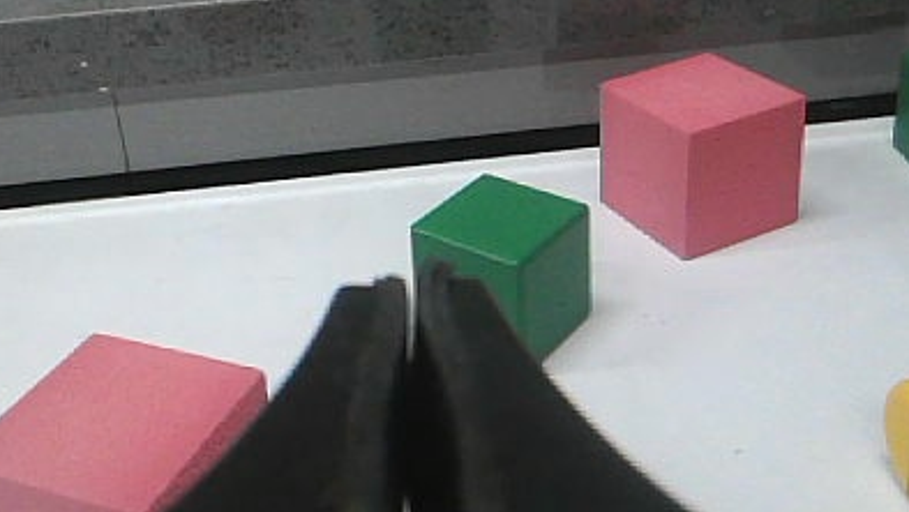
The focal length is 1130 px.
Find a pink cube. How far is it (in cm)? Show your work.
Pixel: (700, 132)
Endpoints: (603, 155), (801, 155)
Span in the image = 801 − 603 = 198 px
Physical span ≈ 8.2 cm
Depth = focal length × physical span / span in the image = 1130 × 8.2 / 198 = 46.8 cm
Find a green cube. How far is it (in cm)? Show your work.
Pixel: (511, 236)
Endpoints: (447, 201), (589, 301)
Span in the image = √((589 − 447)² + (301 − 201)²) = 174 px
Physical span ≈ 6.6 cm
Depth = focal length × physical span / span in the image = 1130 × 6.6 / 174 = 42.9 cm
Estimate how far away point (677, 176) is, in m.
0.458
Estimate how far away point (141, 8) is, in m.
0.519
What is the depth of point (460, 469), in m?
0.082
